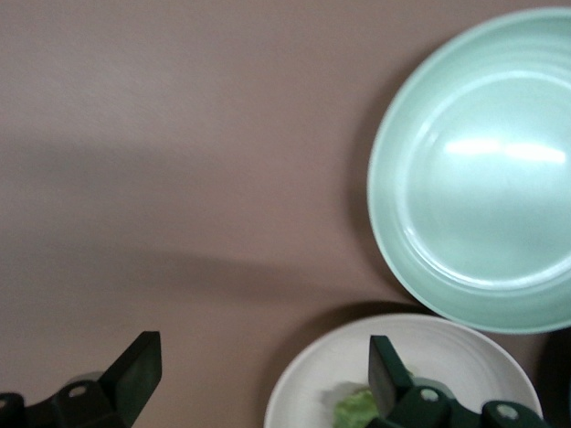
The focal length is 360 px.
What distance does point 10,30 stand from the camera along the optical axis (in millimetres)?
244

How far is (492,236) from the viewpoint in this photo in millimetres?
241

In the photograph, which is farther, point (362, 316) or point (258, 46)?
point (362, 316)

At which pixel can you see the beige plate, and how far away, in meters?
[449, 351], 0.253 meters

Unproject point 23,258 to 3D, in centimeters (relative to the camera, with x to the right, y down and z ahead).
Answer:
(-20.3, 3.4, 27.3)

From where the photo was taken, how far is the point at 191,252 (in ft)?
0.87

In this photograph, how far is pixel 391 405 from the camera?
114 millimetres

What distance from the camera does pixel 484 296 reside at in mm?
242

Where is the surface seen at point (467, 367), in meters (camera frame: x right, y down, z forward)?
(0.132, 0.111, 0.253)

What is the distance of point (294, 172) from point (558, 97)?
17.7 cm

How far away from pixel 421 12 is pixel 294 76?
0.298 feet

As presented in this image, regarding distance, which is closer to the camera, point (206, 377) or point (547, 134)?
point (547, 134)

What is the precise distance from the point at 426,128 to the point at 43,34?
267 mm

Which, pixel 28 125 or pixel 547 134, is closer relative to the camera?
pixel 547 134

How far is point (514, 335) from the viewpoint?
0.26 m

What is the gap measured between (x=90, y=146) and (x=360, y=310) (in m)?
0.23

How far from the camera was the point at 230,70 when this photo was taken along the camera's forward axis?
24.1 cm

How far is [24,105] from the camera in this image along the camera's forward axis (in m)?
0.25
